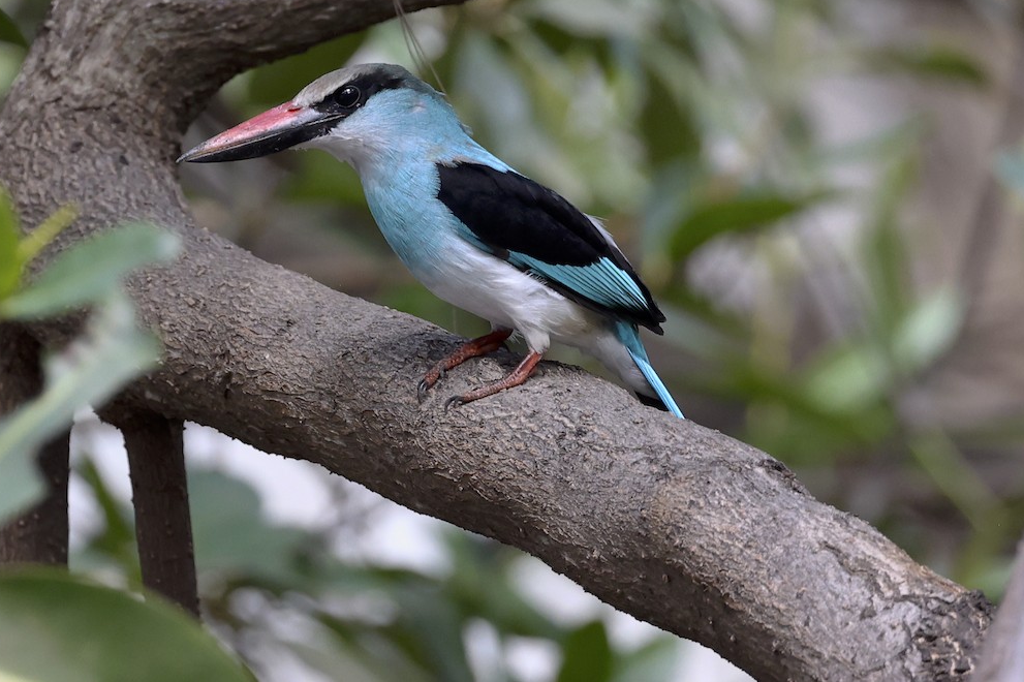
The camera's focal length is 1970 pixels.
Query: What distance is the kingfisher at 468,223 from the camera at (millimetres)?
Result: The depth is 809 mm.
